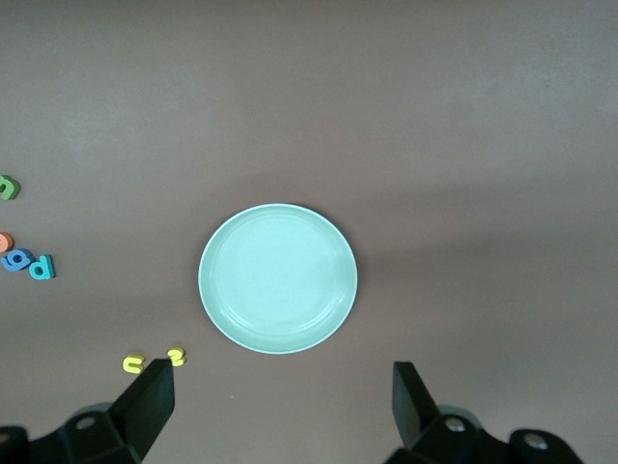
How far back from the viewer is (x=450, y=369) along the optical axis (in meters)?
0.531

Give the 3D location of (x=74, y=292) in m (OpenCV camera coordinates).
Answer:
(-0.311, 0.078, 0.488)

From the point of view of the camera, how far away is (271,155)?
1.504 feet

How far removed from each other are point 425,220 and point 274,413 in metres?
0.345

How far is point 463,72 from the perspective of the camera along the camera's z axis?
44.5 cm

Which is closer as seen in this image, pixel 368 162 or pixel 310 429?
pixel 368 162

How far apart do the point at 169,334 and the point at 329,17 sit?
448mm

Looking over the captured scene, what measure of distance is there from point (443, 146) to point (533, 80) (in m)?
0.132

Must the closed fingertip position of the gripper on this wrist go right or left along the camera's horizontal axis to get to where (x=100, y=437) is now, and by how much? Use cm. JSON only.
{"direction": "left", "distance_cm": 4.6}

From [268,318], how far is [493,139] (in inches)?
14.48

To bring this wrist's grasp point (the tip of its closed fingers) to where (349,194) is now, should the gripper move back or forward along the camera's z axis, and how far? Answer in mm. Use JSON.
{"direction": "forward", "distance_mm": 309}

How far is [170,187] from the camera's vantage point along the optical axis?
46.2cm

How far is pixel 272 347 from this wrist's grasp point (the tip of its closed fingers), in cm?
34.4

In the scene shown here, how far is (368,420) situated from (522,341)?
248 millimetres

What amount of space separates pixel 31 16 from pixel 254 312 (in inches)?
16.89

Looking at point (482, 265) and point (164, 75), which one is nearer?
point (164, 75)

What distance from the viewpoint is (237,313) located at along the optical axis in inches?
19.43

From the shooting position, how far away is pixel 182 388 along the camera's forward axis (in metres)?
0.524

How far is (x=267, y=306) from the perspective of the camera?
49.6cm

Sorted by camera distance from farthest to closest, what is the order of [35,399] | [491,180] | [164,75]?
[35,399], [491,180], [164,75]

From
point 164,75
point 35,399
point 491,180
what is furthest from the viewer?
point 35,399

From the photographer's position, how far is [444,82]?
0.447 meters

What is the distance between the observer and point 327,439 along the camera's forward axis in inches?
21.68

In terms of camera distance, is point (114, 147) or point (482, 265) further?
point (482, 265)

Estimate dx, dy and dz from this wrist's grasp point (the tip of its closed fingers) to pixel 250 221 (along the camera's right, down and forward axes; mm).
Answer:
(-65, -74, 300)

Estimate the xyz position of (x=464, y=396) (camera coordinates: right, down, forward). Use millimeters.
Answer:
(224, 238, 540)

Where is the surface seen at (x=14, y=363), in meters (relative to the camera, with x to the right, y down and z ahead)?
(-0.406, 0.179, 0.507)
